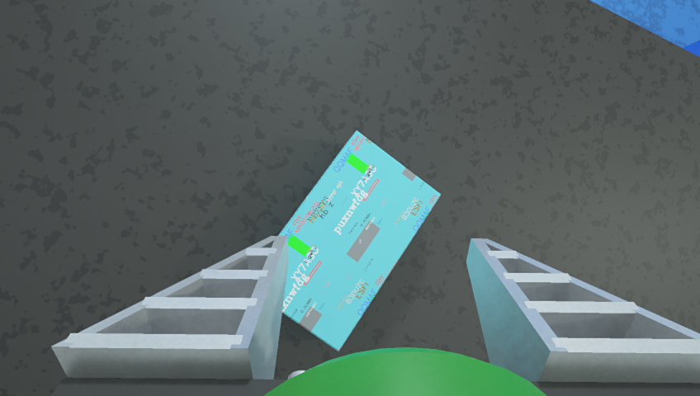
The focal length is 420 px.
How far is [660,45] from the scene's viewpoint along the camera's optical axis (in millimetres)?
340

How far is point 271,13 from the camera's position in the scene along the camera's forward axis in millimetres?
277

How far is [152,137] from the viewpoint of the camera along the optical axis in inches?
9.99

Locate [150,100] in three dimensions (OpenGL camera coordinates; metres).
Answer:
(-0.121, 0.059, -0.256)

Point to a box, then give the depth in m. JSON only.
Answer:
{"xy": [350, 238], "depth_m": 0.237}

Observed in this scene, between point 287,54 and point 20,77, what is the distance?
0.15 m

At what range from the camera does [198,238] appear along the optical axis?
253mm

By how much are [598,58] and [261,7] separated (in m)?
0.26

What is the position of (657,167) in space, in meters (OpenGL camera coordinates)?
(0.238, 0.023, -0.326)

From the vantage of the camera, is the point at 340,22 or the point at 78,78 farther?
the point at 340,22

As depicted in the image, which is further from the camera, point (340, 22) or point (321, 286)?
point (340, 22)

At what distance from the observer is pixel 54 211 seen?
23.9cm

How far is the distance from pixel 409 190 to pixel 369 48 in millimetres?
109

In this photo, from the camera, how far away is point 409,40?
295mm

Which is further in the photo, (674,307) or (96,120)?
(674,307)

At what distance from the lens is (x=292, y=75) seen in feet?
0.90

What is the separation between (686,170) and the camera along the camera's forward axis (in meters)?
0.33

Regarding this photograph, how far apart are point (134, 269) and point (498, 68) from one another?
0.28 metres
